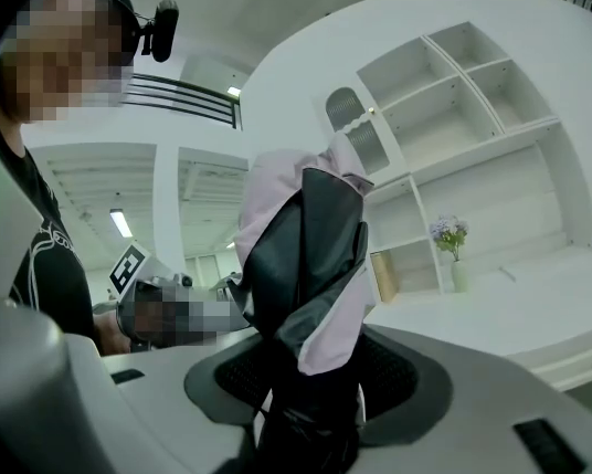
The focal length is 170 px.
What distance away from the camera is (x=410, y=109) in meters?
0.573

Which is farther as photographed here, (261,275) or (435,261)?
(435,261)

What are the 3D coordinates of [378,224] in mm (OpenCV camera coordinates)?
(475, -72, 891)

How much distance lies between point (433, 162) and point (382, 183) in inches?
8.74

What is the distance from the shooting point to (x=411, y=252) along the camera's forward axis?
772mm

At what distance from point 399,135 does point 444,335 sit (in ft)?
3.207

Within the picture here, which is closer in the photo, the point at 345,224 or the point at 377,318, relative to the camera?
the point at 345,224

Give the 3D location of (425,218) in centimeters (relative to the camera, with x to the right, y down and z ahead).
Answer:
(49.5, -7.5, 52.7)

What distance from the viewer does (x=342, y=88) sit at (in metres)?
0.699

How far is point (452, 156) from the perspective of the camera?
427mm

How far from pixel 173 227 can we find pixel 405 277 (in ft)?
5.535

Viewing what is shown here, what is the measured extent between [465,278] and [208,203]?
11.544 feet

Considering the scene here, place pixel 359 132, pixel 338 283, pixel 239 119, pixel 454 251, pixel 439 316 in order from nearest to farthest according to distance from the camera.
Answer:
pixel 338 283
pixel 439 316
pixel 454 251
pixel 359 132
pixel 239 119

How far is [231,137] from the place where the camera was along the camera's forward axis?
1.810 meters

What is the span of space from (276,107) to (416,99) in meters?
1.431

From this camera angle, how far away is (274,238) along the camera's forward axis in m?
0.080

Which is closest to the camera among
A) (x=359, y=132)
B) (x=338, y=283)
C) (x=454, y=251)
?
(x=338, y=283)

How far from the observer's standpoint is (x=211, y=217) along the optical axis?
3.546m

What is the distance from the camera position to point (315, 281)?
7.5 centimetres

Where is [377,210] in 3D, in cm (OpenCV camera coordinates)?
(46.7, -15.6, 88.8)

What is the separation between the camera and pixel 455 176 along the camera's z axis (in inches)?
22.85

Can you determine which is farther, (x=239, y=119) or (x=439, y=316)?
(x=239, y=119)

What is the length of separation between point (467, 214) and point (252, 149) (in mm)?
2068
